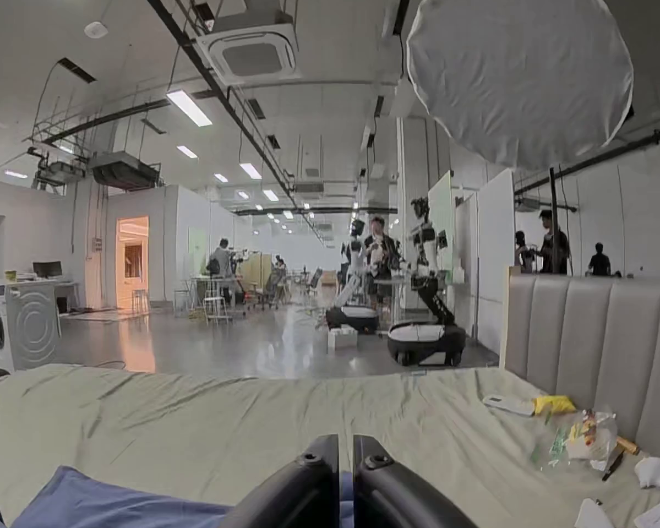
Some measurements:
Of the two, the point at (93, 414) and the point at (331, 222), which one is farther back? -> the point at (331, 222)
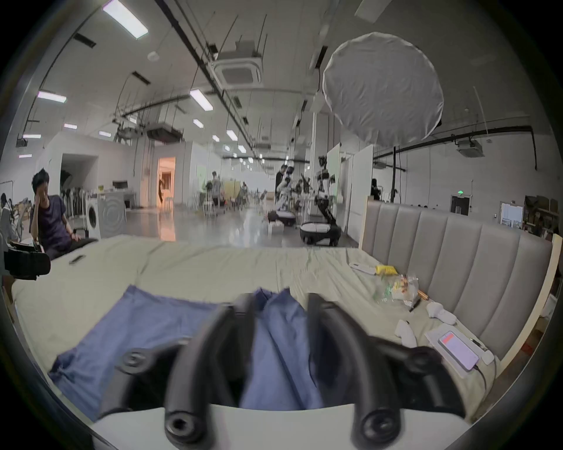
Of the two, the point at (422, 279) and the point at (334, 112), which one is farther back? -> the point at (334, 112)
